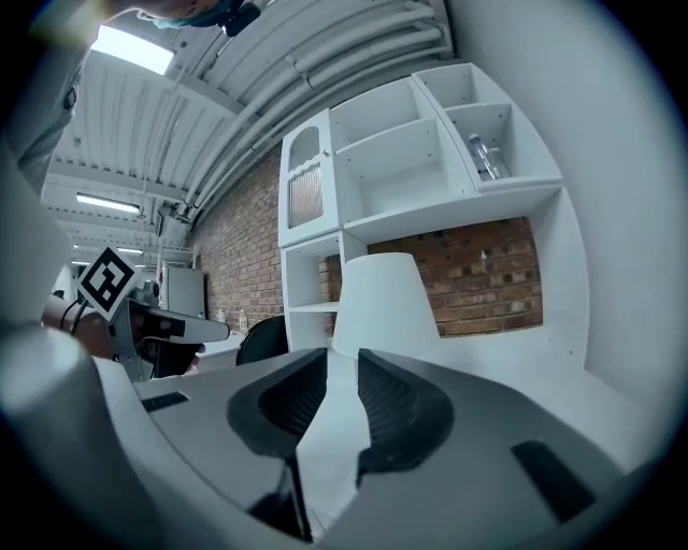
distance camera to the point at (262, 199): 1.25 meters
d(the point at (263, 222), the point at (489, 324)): 1.55 meters
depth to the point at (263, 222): 1.21 meters
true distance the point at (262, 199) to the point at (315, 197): 0.99 meters
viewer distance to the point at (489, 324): 0.51 meters
